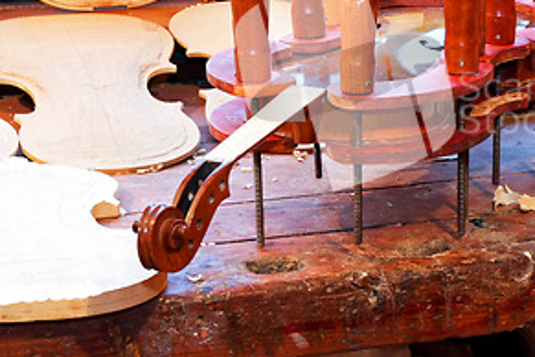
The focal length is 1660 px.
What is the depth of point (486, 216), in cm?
139.6
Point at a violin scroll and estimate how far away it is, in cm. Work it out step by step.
Location: (182, 219)
Edge pixels: (146, 267), (234, 159)
Span in pixels = √((234 - 146)² + (267 - 159)²) = 139 px
True span ≈ 10.2 cm
Distance from the camera = focal length × true span / span in pixels = 1660 × 10.2 / 139 = 121.8 cm
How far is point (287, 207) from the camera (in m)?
1.417
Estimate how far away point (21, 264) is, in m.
1.276
